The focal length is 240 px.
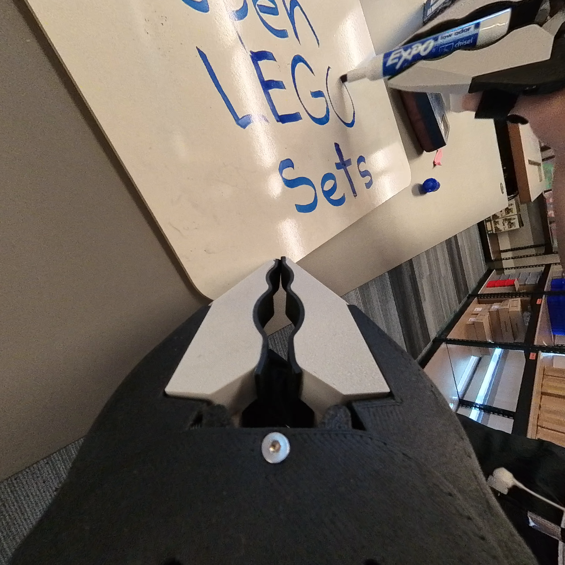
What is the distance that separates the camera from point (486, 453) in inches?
14.52

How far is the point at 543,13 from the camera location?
17.1 cm

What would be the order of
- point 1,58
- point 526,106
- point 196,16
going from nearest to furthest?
point 1,58, point 196,16, point 526,106

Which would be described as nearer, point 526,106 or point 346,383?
point 346,383

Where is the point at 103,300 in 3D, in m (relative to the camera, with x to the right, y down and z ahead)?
(-0.075, 0.008, 0.100)

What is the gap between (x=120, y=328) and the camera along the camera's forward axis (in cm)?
10.3

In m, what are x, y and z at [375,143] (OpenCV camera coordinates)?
(0.102, -0.152, 0.260)

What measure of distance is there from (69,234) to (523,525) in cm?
54.4

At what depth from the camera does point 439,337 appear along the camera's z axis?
2185mm

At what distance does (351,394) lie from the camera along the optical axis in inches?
2.52

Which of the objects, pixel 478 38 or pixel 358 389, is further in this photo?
pixel 478 38

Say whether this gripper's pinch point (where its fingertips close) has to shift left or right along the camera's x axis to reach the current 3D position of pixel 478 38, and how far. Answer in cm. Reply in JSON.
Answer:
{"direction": "right", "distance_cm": 14.3}

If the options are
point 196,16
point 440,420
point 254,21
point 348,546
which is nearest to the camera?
point 348,546

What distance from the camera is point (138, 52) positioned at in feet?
0.38

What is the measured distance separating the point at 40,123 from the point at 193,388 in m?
0.12

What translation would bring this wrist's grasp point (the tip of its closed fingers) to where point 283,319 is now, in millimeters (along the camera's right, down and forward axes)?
(1, 39, 7)

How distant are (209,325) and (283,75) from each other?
0.20m

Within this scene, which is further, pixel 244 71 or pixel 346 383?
pixel 244 71

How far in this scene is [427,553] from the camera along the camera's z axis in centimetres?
3.8

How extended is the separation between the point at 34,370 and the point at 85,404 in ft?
0.07

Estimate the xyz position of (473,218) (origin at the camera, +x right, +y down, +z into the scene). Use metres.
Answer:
(0.404, -0.135, 0.501)

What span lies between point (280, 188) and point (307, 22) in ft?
0.54

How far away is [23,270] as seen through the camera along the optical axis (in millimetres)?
86

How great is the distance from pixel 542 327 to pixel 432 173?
2665mm

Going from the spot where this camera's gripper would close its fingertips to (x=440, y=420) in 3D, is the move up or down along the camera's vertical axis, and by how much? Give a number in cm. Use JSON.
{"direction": "down", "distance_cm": 4.8}

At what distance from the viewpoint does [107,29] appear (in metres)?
0.11

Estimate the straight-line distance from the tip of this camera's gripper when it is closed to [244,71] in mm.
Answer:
127
